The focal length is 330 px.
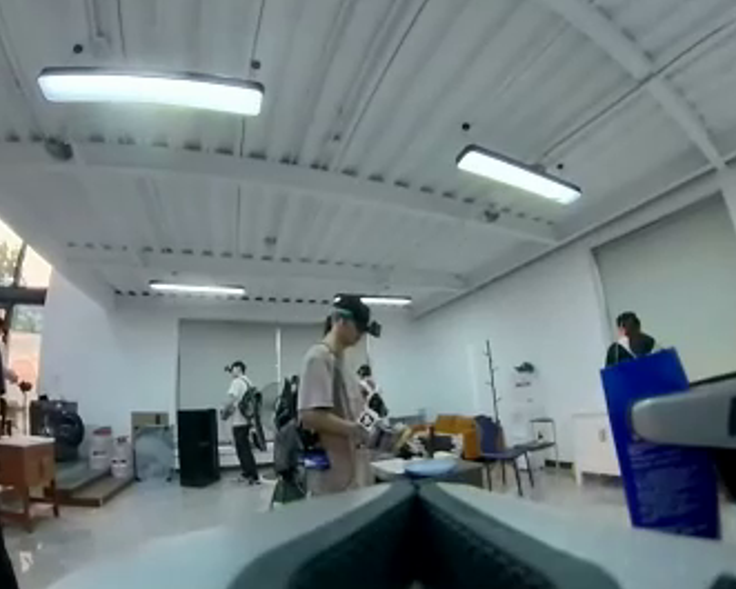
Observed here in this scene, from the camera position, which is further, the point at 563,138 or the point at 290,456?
the point at 563,138

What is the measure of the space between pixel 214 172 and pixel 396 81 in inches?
54.72

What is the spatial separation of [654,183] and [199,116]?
382.0 cm

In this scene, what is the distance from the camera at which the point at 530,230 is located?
11.105 feet

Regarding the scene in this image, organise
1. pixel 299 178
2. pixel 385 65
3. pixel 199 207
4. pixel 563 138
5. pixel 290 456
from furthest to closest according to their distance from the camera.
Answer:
pixel 199 207, pixel 299 178, pixel 563 138, pixel 385 65, pixel 290 456

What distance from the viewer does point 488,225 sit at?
3142 mm

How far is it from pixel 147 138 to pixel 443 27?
6.704ft

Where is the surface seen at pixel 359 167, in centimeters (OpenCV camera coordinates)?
(-8.6, -101.8, 263.3)

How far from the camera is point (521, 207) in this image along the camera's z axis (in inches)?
126.01

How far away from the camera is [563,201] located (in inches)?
95.89

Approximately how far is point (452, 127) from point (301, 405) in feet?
6.676

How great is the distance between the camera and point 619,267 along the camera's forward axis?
10.084ft

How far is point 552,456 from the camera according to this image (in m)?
3.452

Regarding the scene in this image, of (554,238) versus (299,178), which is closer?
(299,178)

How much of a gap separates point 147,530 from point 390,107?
12.576 feet

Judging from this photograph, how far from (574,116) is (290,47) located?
6.273 ft

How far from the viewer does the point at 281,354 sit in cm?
490.6

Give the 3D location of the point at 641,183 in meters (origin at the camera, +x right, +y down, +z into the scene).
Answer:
(2.623, -1.153, 2.561)

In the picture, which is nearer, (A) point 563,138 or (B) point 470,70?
(B) point 470,70

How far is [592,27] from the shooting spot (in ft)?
3.855

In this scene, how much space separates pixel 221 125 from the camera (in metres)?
2.110

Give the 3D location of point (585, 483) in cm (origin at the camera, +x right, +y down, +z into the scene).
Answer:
(211.3, 188.2, 257.7)

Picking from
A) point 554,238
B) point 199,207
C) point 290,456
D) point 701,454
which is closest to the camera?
point 701,454
